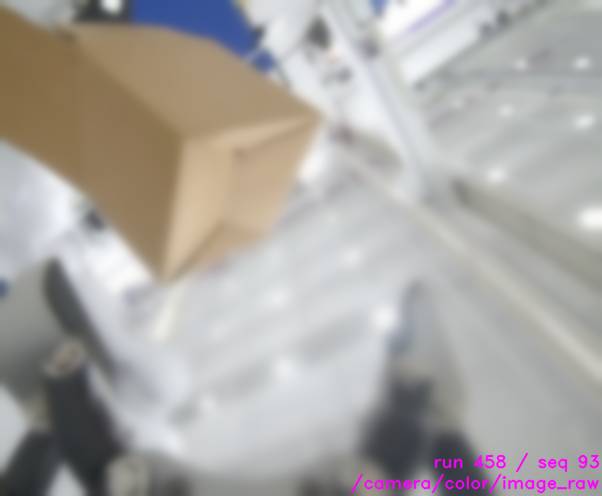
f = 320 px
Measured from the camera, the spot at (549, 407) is 12 ft away.
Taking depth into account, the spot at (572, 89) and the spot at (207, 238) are 23 ft apart.
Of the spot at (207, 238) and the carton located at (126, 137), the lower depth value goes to the carton located at (126, 137).
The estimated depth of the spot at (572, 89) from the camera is 17 ft.
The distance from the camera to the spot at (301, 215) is 30 ft.
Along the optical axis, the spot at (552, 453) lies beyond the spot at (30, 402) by 11 ft.
